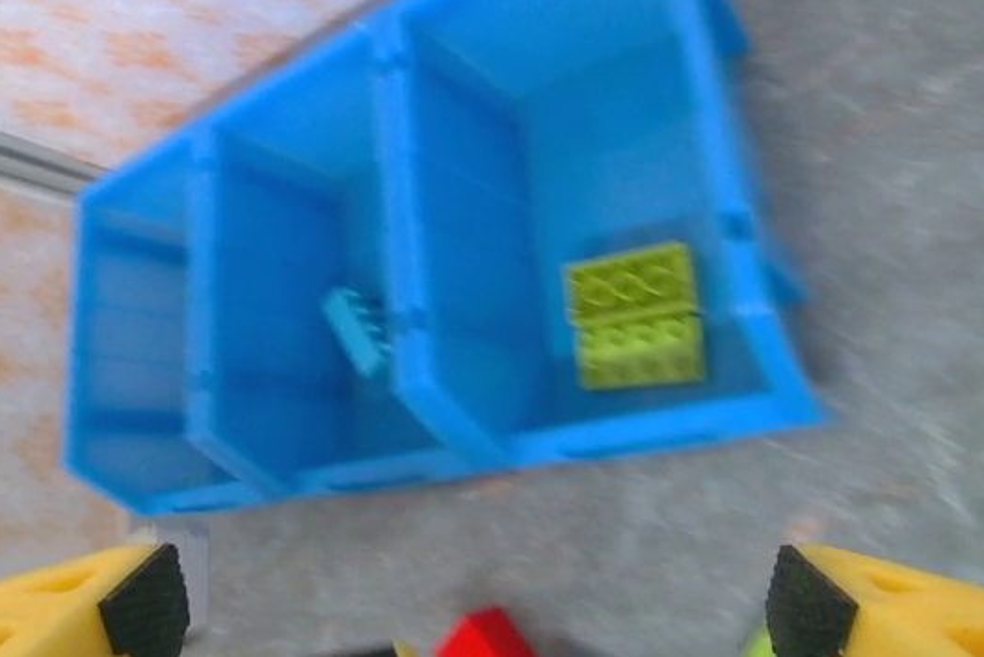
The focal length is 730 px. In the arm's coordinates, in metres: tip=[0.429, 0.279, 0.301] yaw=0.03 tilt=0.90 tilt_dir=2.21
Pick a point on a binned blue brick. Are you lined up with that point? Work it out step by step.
Binned blue brick: pixel (358, 324)
Where the gripper would land if it went straight down: (857, 512)
Offset right in the image ~ -0.257 m
Offset up in the image ~ 0.110 m
Image right, in the arm's axes = (cos(yaw), sin(yaw)) = (cos(0.03), sin(0.03)) = (1.000, 0.030)
Image up, in the arm's axes = (-sin(yaw), cos(yaw)) = (-0.030, 1.000)
Move = offset right * image right + offset up * image up = -0.257 * (1.000, 0.030) + 0.110 * (-0.030, 1.000) = (-0.260, 0.102) m
Goal = tip + move = (0.429, 0.279) + (-0.260, 0.102) = (0.169, 0.381) m
Distance to move = sqrt((-0.260)**2 + 0.102**2) = 0.279 m
Lined up (within 0.02 m)? 0.279 >= 0.02, so no
